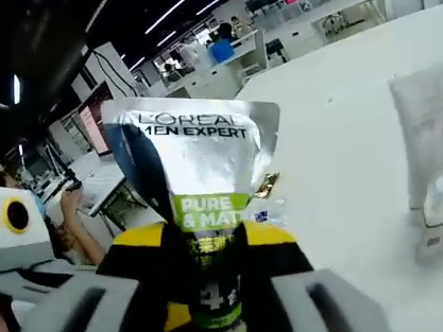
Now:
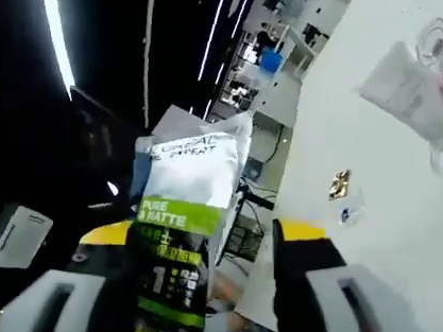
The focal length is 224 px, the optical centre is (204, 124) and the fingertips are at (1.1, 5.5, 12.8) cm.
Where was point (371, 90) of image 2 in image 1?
[402, 87]
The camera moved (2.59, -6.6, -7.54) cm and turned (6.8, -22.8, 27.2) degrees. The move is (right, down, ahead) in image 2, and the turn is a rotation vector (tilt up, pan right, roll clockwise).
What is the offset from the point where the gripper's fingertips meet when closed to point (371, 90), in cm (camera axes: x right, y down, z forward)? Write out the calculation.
Same point in image 1: (402, 87)
Lens distortion: too large to triangulate
Estimated depth: about 13.8 cm
Right of the camera: about 13.1 cm
Down from the camera: about -2.7 cm
From the fingertips = (right, down, depth) - fingertips = (13.1, -2.7, 13.8) - (1.1, 5.5, 12.8) = (12.0, -8.2, 1.0) cm
Would the fingertips close on that exact spot? no
